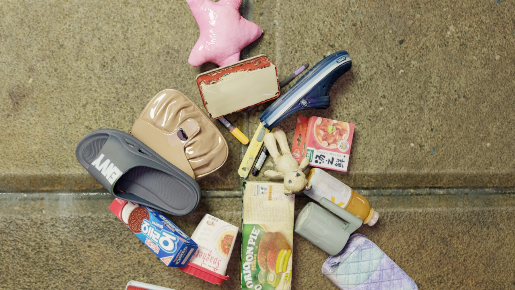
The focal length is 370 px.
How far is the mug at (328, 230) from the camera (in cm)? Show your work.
Opposite edges: (302, 209), (348, 239)
Physical span across the line of sight ≈ 12.4 cm
Apparent span = √((348 - 302)² + (239 - 209)²) = 55 px
Distance from the camera = focal length × physical span / apparent span = 370 × 12.4 / 55 = 83.4 cm
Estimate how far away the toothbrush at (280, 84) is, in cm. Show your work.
Opposite edges: (244, 111), (309, 64)
Physical span across the line of sight ≈ 18.4 cm
Apparent span = √((309 - 244)² + (111 - 64)²) = 80 px
Distance from the camera = focal length × physical span / apparent span = 370 × 18.4 / 80 = 85.1 cm
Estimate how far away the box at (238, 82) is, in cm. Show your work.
Opposite edges: (201, 98), (277, 74)
Physical span across the line of sight ≈ 17.0 cm
Apparent span = √((277 - 201)² + (98 - 74)²) = 80 px
Distance from the camera = focal length × physical span / apparent span = 370 × 17.0 / 80 = 78.6 cm
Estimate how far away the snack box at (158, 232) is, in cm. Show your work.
Opposite edges: (115, 197), (186, 264)
Physical span across the line of sight ≈ 19.9 cm
Apparent span = √((186 - 115)² + (264 - 197)²) = 98 px
Distance from the camera = focal length × physical span / apparent span = 370 × 19.9 / 98 = 75.1 cm
